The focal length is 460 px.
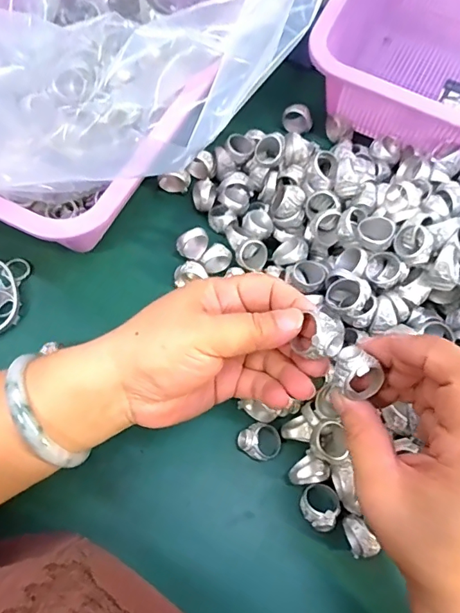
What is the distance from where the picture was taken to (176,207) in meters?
0.39

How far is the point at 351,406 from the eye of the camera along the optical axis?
0.782ft

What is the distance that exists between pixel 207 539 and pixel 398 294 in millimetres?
208

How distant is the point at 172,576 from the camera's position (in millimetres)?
285

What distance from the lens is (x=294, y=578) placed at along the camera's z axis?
0.956 feet

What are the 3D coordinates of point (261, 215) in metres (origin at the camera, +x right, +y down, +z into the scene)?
(0.023, -0.070, 0.367)

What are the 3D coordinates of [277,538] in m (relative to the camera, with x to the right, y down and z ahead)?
(0.031, 0.153, 0.300)

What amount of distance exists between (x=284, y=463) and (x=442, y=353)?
15.5 cm

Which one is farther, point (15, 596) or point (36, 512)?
point (36, 512)

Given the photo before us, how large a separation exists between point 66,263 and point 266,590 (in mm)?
274

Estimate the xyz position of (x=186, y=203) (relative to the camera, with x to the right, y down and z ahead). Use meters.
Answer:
(-0.038, -0.086, 0.395)

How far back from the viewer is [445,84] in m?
0.46

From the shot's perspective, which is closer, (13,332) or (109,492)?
(109,492)

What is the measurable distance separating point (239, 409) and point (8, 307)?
18.6 centimetres

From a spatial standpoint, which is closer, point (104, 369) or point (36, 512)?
point (104, 369)

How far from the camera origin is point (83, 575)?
0.741ft

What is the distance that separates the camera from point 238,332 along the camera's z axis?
0.23 meters

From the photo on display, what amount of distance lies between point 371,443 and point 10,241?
0.30 metres

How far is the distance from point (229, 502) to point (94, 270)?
203mm

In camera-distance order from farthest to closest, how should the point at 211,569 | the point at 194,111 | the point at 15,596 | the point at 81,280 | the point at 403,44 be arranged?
the point at 403,44
the point at 81,280
the point at 194,111
the point at 211,569
the point at 15,596

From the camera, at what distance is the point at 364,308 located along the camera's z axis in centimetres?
31.6

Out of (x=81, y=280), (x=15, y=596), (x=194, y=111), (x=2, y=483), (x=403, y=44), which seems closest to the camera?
(x=15, y=596)

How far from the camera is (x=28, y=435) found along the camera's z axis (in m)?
0.22
